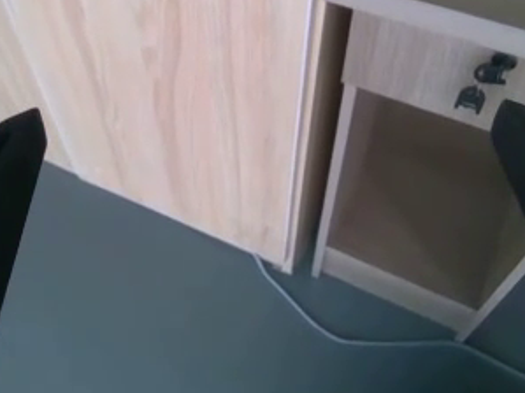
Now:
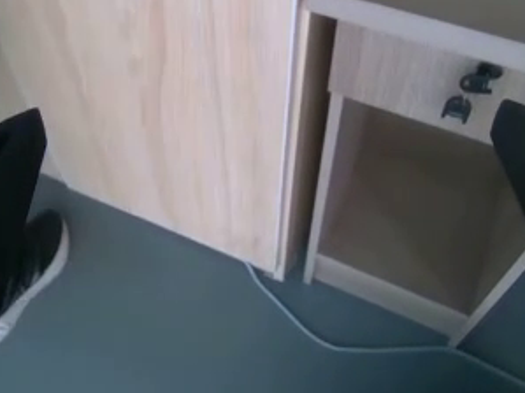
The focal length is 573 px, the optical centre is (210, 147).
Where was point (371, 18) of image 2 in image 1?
[387, 8]
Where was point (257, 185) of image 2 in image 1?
[268, 175]
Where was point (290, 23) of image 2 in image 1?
[306, 13]
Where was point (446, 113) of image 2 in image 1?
[460, 103]
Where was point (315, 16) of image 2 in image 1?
[330, 6]
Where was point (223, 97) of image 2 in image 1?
[237, 86]
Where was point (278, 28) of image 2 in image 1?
[293, 18]
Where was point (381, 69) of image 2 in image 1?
[396, 59]
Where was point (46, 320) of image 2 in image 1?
[55, 308]
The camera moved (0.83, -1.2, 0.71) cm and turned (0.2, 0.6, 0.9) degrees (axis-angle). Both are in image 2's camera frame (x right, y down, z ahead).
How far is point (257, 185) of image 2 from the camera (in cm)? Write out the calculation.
Match in image 1: (268, 175)
Lens distortion: small
With the camera's turn undone = (268, 175) rotated by (-0.2, -0.6, -0.9) degrees = (262, 176)
Disparity in y = 176 − 185 = -9 px, too small to triangulate
Depth ≈ 82.1 cm
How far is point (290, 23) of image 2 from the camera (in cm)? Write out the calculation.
Match in image 1: (306, 13)
Lens distortion: small
With the camera's turn undone = (306, 13) rotated by (-0.2, -0.6, -0.9) degrees = (298, 14)
Disparity in y = 14 − 23 = -9 px, too small to triangulate
Depth ≈ 56.3 cm
